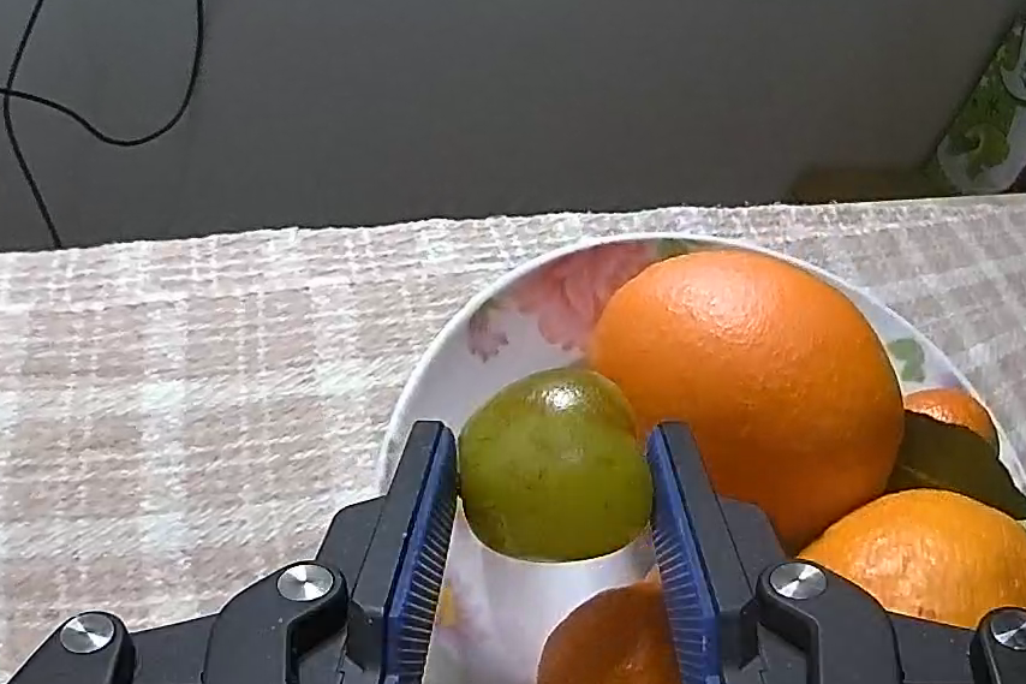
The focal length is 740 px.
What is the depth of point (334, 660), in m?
0.071
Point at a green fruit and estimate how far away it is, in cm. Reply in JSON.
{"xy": [555, 481], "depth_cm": 10.6}
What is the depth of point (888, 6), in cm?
63.2
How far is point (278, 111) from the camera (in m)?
0.504
